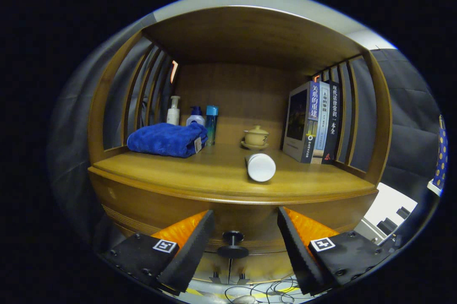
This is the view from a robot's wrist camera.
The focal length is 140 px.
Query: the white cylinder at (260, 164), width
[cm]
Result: Around 4 cm across.
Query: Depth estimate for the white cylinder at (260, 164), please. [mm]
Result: 185 mm, roughly.
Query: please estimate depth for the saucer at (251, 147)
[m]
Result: That's 0.46 m.
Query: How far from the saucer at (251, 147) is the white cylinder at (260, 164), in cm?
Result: I get 28 cm.
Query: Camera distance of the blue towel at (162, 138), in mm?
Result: Roughly 258 mm from the viewpoint.
